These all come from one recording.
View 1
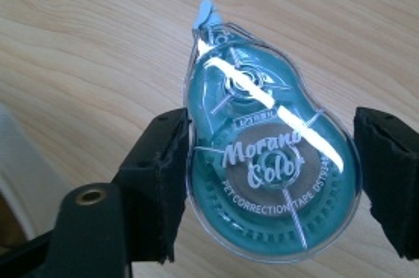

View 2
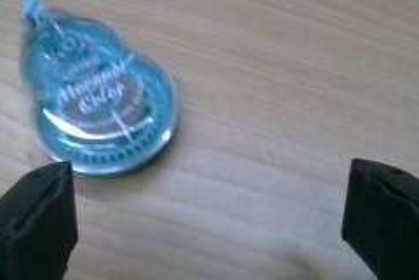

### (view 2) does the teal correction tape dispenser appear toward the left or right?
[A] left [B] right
A

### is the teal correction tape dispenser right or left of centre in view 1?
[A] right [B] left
A

